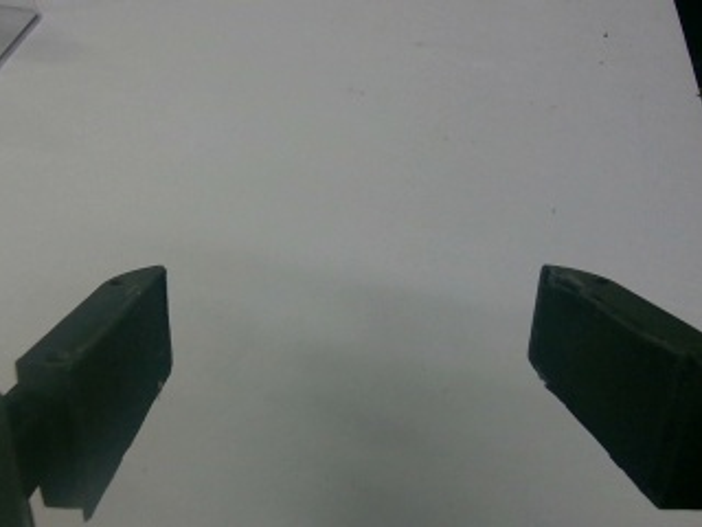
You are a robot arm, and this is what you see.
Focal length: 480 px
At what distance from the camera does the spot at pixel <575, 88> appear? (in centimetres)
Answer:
Around 24.5 centimetres.
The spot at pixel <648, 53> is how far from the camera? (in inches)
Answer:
It's about 10.4 inches away.
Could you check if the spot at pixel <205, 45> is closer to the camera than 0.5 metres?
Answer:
Yes.
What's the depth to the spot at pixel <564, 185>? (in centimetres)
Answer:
Estimated at 21.1 centimetres.
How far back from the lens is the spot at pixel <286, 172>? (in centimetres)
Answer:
Approximately 20.3 centimetres.
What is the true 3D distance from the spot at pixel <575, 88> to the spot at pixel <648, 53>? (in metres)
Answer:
Best guess: 0.055 metres.
